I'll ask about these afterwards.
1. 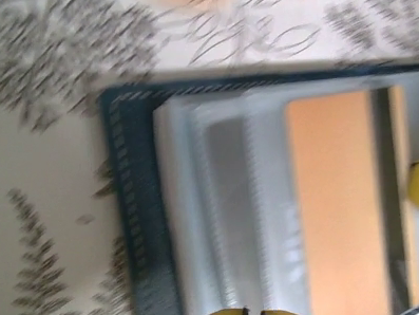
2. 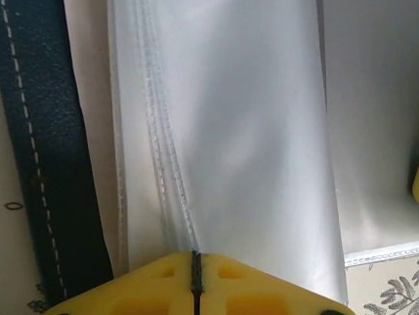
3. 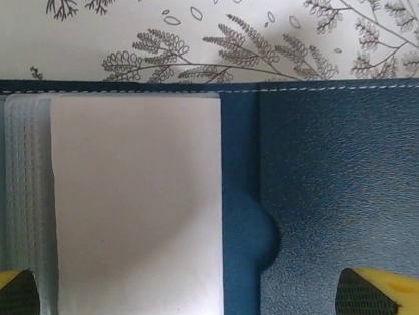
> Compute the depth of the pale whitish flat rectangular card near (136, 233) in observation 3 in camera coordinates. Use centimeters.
10.5 cm
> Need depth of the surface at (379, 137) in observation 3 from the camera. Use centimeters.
11.5 cm
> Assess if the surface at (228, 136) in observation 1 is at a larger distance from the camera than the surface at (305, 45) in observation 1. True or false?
false
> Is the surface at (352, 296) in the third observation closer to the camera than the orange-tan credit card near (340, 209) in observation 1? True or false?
true
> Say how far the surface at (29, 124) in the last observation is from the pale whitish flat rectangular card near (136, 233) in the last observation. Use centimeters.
3.9 cm
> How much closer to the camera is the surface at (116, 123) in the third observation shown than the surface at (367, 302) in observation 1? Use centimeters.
4.0 cm
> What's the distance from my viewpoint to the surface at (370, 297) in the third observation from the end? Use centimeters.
13.9 cm
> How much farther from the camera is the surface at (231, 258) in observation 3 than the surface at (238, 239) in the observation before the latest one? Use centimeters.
3.5 cm
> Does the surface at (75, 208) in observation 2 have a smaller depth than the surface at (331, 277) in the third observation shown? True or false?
true
